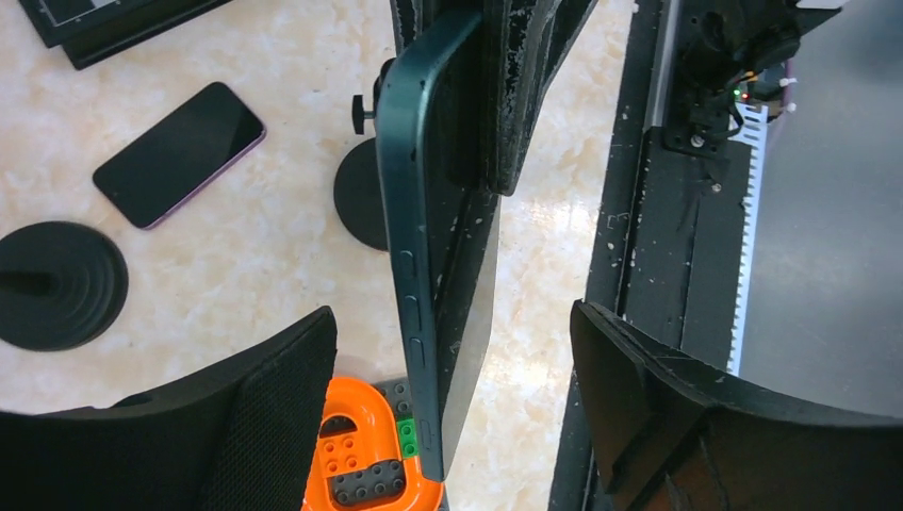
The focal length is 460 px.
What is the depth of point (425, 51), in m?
0.07
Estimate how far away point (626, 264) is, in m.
0.47
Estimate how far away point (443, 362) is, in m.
0.11
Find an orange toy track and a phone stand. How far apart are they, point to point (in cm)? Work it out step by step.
Orange toy track: pixel (349, 451), depth ≈ 38.2 cm
Phone stand: pixel (64, 274), depth ≈ 38.6 cm
Difference in the image plane ≈ 28.5 cm
Depth difference = 38.6 − 38.2 = 0.4 cm
Distance = √(difference in the image plane² + depth difference²) = √(28.5² + 0.4²) = 28.5 cm
